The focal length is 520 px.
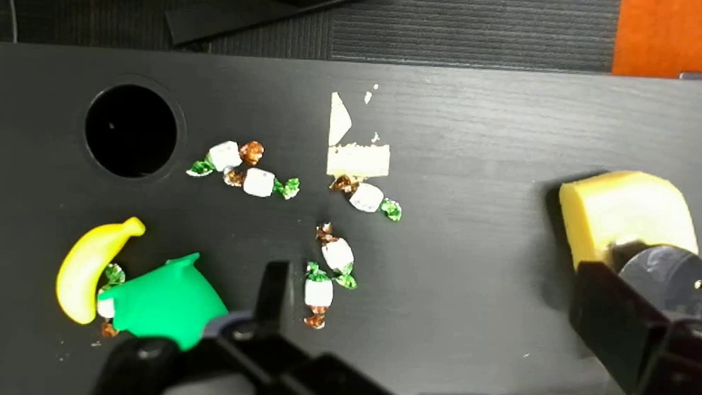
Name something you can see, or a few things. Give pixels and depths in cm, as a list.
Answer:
- banana (88,273): 40.3 cm
- green toy (163,305): 37.2 cm
- black knob (668,280): 35.8 cm

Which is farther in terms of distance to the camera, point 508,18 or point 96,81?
point 508,18

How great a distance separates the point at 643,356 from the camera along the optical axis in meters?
0.12

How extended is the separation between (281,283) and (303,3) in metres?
1.03

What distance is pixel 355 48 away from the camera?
1.17m

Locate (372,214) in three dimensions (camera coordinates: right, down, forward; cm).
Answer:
(1.8, 1.5, 43.0)

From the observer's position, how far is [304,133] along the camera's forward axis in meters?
0.42

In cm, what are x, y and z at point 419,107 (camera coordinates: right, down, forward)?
(5.4, -7.1, 42.2)

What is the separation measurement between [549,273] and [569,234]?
3.8 centimetres

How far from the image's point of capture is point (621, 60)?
3.961 ft

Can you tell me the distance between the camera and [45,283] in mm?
421

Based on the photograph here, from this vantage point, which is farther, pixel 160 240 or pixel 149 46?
pixel 149 46

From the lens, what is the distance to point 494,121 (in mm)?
426

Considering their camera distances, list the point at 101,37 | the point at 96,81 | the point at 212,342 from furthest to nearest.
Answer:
1. the point at 101,37
2. the point at 96,81
3. the point at 212,342

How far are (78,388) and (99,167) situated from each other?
191 millimetres

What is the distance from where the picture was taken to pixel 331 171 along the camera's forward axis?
425mm

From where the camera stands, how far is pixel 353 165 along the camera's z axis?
42.5 cm

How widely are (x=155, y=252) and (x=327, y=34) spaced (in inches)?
33.42
